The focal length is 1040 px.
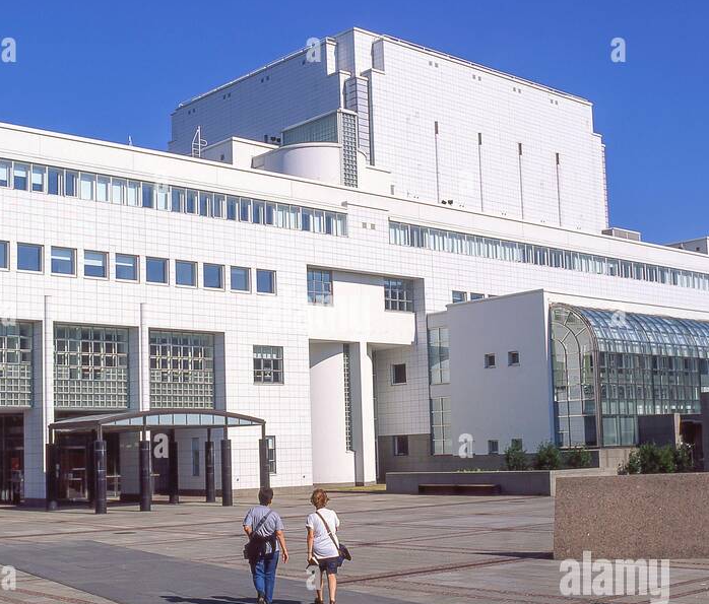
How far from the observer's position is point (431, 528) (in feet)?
86.5

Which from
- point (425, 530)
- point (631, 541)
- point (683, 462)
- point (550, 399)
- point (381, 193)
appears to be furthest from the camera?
point (381, 193)

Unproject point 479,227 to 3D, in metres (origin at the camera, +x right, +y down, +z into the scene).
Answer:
(7.45, -4.39, 62.63)

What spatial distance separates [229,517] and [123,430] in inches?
648

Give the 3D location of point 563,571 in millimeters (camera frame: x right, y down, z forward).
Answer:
(3389, 4373, 16805)

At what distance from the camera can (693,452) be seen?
4324 cm

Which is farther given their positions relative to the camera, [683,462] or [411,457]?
[411,457]

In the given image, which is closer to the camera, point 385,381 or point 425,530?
point 425,530

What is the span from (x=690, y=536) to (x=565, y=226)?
60.5m

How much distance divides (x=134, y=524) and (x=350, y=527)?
23.4 feet

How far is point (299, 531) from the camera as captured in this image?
2692 centimetres

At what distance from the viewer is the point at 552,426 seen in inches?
1923

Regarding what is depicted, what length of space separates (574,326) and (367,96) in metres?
24.3

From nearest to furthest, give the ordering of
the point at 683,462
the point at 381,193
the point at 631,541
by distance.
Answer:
1. the point at 631,541
2. the point at 683,462
3. the point at 381,193

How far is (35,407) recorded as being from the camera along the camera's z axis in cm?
4240

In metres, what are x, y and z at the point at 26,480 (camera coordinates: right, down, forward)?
(-13.69, 7.46, 42.61)

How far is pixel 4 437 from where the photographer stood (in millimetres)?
43850

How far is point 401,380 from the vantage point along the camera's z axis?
58517mm

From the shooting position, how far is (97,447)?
36.9 meters

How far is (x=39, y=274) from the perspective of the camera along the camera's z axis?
4218 centimetres

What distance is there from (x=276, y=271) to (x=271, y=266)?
1.22 ft

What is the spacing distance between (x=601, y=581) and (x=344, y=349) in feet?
134

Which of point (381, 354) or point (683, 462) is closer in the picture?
point (683, 462)
